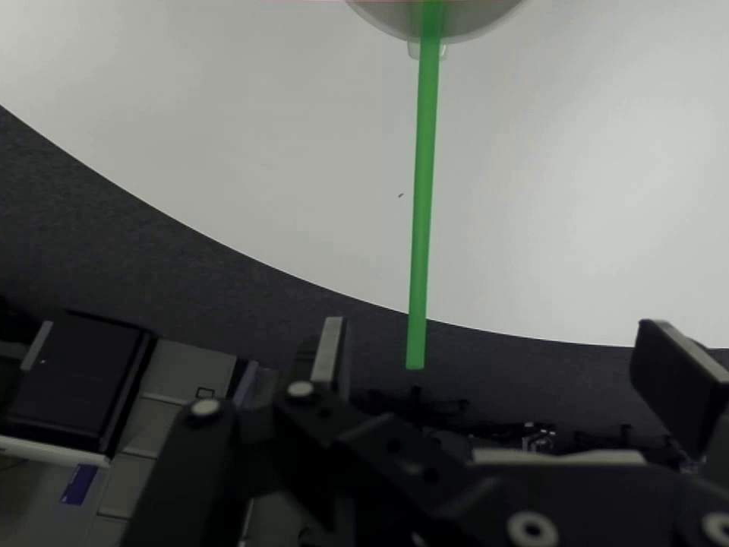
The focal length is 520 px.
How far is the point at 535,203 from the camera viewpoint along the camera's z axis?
1.473ft

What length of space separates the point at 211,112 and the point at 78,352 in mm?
2897

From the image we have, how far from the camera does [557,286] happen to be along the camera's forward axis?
563 mm

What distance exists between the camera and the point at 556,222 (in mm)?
468

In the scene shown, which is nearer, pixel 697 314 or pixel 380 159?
pixel 380 159

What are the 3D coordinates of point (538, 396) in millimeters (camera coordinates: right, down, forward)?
(1056, 743, 3106)

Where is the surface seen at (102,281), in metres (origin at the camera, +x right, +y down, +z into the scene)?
(-1.256, 0.038, 2.551)

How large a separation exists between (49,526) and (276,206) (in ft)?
11.00

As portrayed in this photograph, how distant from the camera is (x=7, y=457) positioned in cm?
313.1

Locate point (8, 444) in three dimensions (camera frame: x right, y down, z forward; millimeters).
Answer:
(-1848, 888, 2791)

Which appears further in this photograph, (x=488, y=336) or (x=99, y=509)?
(x=99, y=509)

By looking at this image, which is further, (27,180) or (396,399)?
(396,399)

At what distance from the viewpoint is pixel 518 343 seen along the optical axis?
247.1 cm

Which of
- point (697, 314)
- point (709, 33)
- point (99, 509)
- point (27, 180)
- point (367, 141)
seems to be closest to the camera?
point (709, 33)

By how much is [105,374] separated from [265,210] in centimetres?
272.2

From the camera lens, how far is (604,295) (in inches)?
22.16

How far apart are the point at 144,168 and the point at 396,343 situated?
229.1cm

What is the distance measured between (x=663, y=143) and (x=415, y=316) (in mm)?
276

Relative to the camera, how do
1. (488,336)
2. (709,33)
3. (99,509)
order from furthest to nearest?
(99,509) > (488,336) > (709,33)

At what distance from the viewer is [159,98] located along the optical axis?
1.359 feet

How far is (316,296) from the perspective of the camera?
2.34m

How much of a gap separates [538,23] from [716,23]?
0.10 meters

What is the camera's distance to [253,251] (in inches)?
23.68
